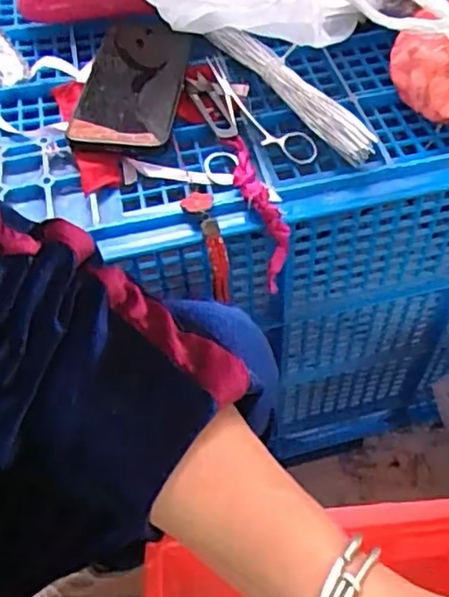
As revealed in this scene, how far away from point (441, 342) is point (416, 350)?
2.9cm

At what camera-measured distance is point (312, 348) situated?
0.65 metres

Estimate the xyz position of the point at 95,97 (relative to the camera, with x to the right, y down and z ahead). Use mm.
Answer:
(-146, -228, 713)

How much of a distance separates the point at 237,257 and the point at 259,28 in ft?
0.65

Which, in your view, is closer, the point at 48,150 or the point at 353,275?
the point at 48,150

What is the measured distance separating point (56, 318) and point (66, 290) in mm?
15

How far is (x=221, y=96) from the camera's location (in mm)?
521

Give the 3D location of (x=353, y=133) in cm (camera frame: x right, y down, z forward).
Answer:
(9.8, -12.5, 47.3)

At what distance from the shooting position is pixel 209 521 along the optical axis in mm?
302

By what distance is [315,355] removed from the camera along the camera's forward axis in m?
0.66

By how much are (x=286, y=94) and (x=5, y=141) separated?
0.23 metres

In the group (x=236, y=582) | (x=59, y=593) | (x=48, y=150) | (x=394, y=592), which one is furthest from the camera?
(x=59, y=593)

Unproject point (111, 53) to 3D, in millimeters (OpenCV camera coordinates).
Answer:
(-119, -258, 658)

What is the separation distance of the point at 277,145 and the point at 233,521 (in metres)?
0.30

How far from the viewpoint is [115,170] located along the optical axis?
48.2cm

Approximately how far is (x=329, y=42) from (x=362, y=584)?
424 mm

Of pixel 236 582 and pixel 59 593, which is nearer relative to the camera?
pixel 236 582

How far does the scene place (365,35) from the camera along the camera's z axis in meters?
0.56

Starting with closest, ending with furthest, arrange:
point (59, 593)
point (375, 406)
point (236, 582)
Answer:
point (236, 582) → point (59, 593) → point (375, 406)

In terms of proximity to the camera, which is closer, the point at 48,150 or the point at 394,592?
the point at 394,592

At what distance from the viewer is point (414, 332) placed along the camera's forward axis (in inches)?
26.77

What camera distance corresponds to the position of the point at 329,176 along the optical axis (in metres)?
0.47

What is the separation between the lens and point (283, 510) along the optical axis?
0.29 metres
